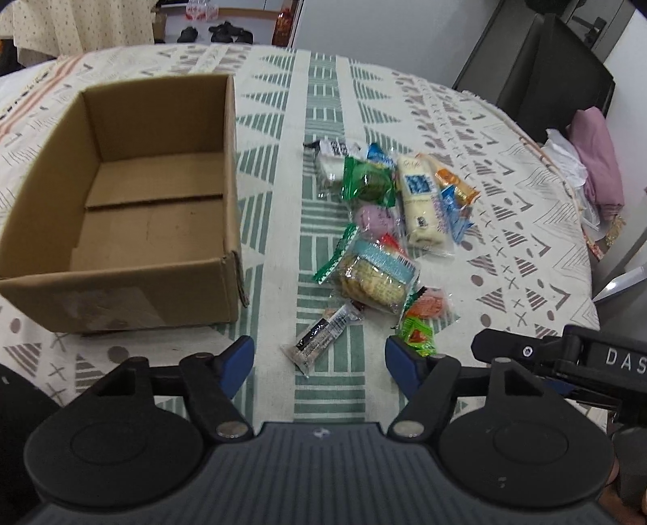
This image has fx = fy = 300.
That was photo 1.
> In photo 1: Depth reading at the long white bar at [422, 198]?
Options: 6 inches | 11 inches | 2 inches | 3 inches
11 inches
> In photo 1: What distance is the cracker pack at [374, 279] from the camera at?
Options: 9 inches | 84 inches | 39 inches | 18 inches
9 inches
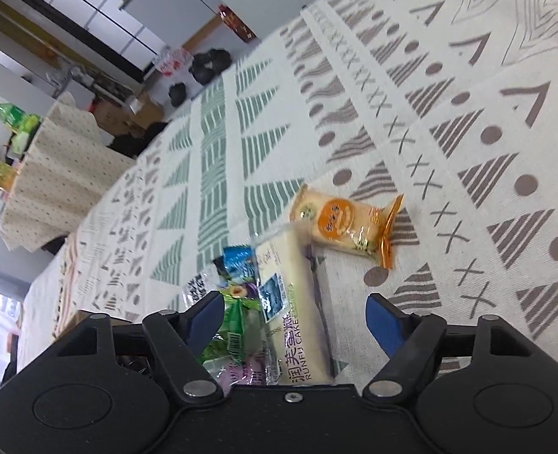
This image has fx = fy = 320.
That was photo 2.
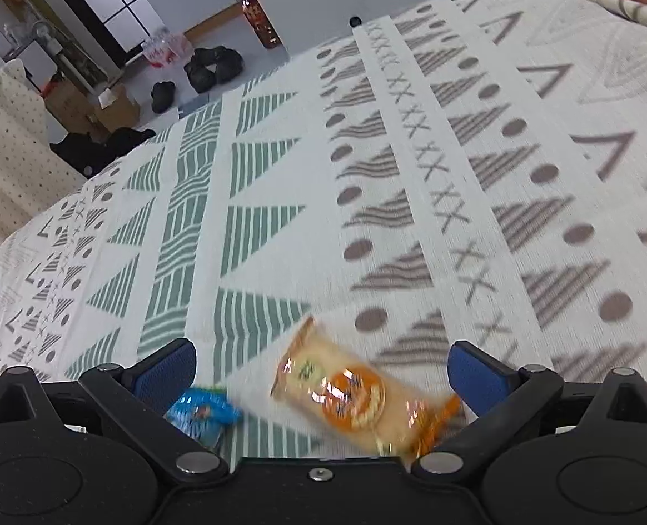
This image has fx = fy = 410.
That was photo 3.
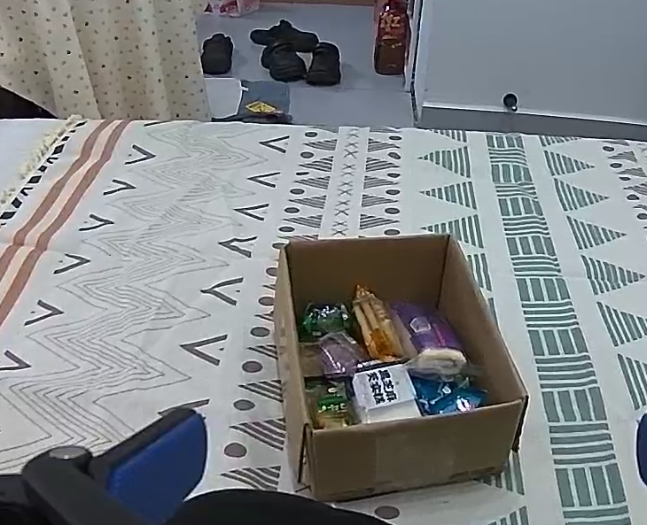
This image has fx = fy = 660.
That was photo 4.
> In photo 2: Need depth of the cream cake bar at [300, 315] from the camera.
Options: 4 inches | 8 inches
8 inches
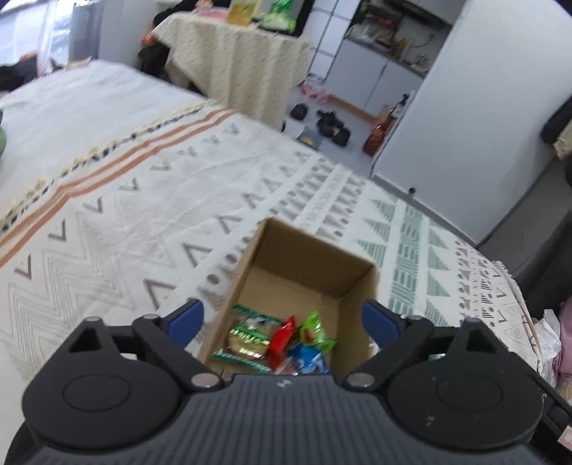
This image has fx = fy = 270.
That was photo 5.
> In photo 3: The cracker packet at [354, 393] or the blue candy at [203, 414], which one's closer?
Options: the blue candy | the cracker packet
the cracker packet
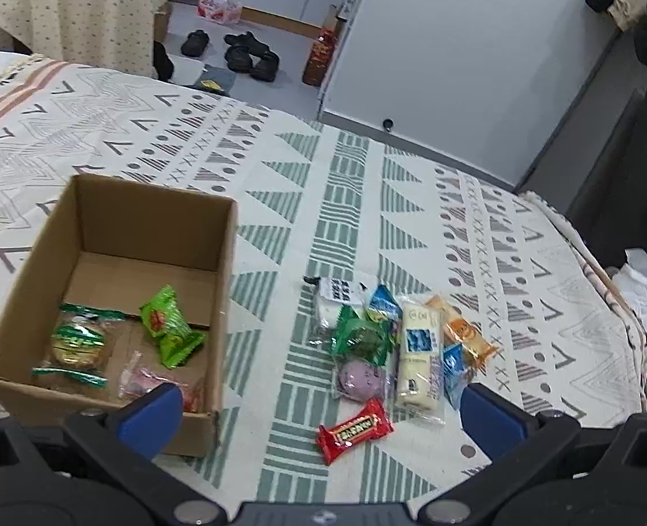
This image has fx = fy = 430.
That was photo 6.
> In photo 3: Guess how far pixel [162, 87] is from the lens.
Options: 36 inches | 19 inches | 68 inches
68 inches
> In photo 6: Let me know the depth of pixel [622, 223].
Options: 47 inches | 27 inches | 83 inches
27 inches
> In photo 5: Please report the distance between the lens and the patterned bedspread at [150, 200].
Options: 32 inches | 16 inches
16 inches
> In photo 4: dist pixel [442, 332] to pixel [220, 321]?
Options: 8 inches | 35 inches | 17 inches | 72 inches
8 inches
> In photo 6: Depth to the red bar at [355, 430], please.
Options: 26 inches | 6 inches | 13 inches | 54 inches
13 inches
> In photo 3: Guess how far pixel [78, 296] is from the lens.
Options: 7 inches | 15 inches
15 inches
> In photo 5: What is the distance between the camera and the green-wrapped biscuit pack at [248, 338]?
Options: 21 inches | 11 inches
11 inches
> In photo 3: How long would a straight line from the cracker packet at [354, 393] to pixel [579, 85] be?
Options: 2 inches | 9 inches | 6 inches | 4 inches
9 inches
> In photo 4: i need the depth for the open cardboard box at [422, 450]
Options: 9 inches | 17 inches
17 inches
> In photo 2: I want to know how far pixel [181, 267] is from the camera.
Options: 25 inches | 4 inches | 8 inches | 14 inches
14 inches
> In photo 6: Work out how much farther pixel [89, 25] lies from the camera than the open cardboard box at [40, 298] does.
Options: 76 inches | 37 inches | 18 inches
18 inches
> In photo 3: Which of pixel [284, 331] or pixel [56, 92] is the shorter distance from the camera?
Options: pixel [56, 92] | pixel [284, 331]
pixel [284, 331]
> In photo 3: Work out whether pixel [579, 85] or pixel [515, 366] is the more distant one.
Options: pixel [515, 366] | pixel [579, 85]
pixel [579, 85]
